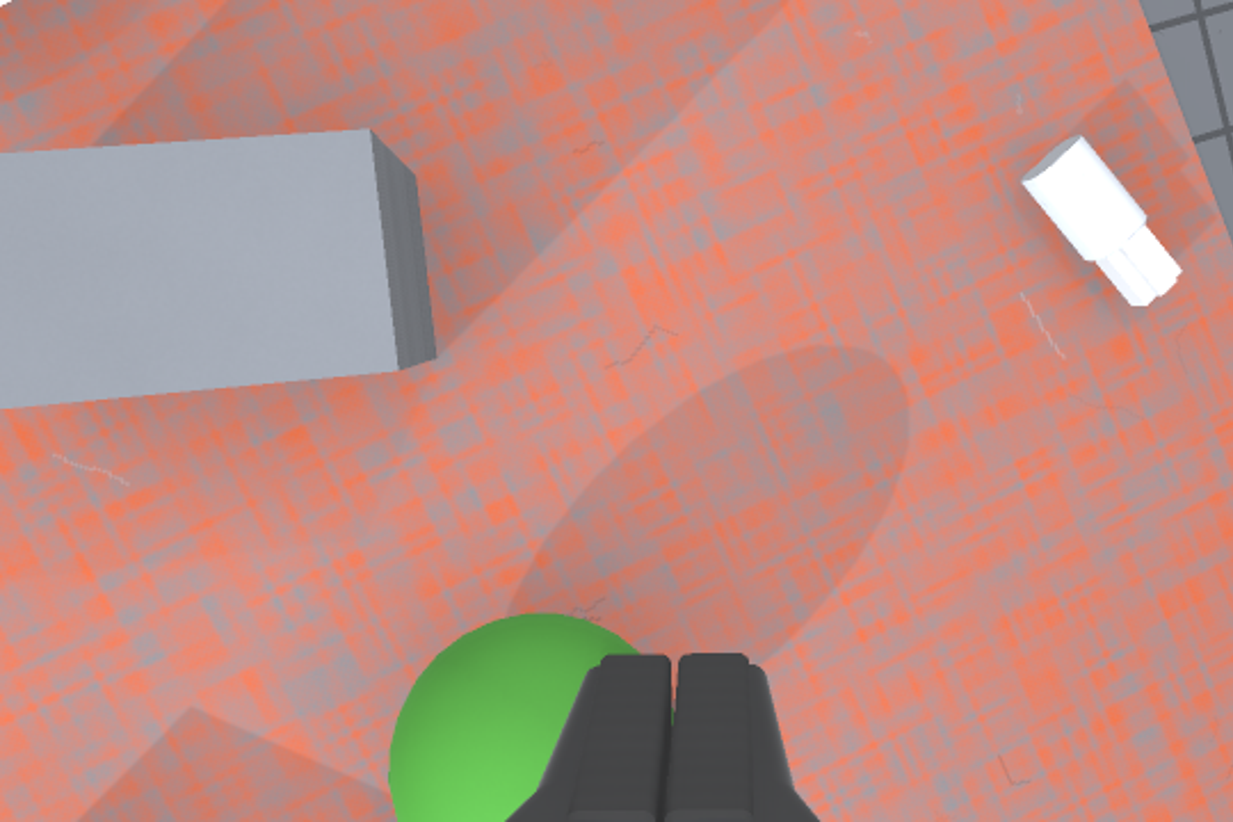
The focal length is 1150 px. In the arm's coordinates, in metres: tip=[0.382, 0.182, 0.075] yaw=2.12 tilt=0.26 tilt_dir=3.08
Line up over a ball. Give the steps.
Ball: pixel (492, 715)
Spot straight below the gripper: (612, 506)
Offset right in the image ≈ -0.024 m
Offset up in the image ≈ -0.028 m
Image right, in the arm's axes = (cos(yaw), sin(yaw)) = (cos(2.12), sin(2.12)) = (-0.522, 0.853)
Image up, in the arm's axes = (-sin(yaw), cos(yaw)) = (-0.853, -0.522)
Move = offset right × image right + offset up × image up = -0.024 × (-0.522, 0.853) + (-0.028) × (-0.853, -0.522) = (0.036, -0.006) m
New position = tip + move = (0.382, 0.182) + (0.036, -0.006) = (0.418, 0.176) m
Distance to move = √(0.036² + (-0.006)²) = 0.036 m
Lined up to begin with (within 0.02 m)? 0.036 ≥ 0.02, so no
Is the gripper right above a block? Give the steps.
Block: pixel (208, 266)
Spot straight below the gripper: (612, 506)
Offset right in the image ≈ -0.065 m
Offset up in the image ≈ 0.050 m
Image right, in the arm's axes = (cos(yaw), sin(yaw)) = (cos(2.12), sin(2.12)) = (-0.522, 0.853)
Image up, in the arm's axes = (-sin(yaw), cos(yaw)) = (-0.853, -0.522)
Move = offset right × image right + offset up × image up = -0.065 × (-0.522, 0.853) + 0.050 × (-0.853, -0.522) = (-0.009, -0.082) m
New position = tip + move = (0.382, 0.182) + (-0.009, -0.082) = (0.373, 0.100) m
Distance to move = √((-0.009)² + (-0.082)²) = 0.082 m
Lined up (within 0.02 m)? 0.082 ≥ 0.02, so no
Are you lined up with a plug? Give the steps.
Plug: pixel (1101, 220)
Spot straight below the gripper: (612, 506)
Offset right in the image ≈ 0.107 m
Offset up in the image ≈ 0.062 m
Image right, in the arm's axes = (cos(yaw), sin(yaw)) = (cos(2.12), sin(2.12)) = (-0.522, 0.853)
Image up, in the arm's axes = (-sin(yaw), cos(yaw)) = (-0.853, -0.522)
Move = offset right × image right + offset up × image up = 0.107 × (-0.522, 0.853) + 0.062 × (-0.853, -0.522) = (-0.109, 0.059) m
New position = tip + move = (0.382, 0.182) + (-0.109, 0.059) = (0.273, 0.241) m
Distance to move = √((-0.109)² + 0.059²) = 0.124 m
Lined up (within 0.02 m)? 0.124 ≥ 0.02, so no
